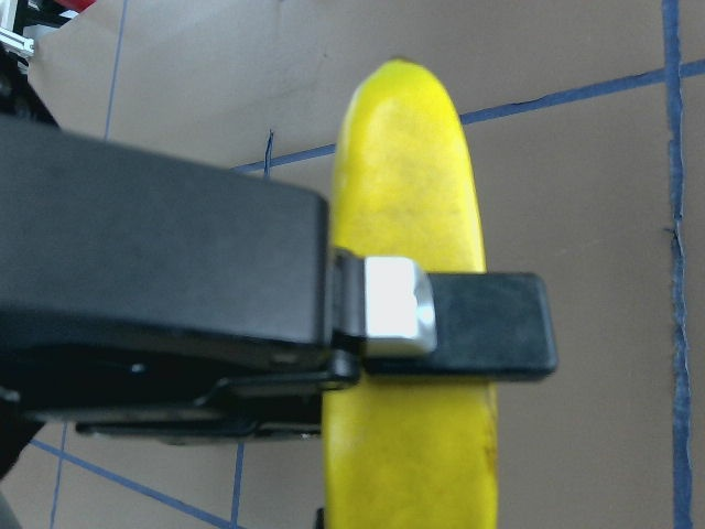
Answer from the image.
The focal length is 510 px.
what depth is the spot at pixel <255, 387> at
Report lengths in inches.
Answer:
3.5 in
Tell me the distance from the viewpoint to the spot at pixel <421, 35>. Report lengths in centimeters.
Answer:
48.1 cm
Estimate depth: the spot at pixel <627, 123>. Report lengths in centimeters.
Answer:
35.9 cm
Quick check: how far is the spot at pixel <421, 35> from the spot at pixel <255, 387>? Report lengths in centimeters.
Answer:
46.5 cm
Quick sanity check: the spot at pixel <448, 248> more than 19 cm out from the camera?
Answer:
no
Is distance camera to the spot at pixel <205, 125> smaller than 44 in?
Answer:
yes
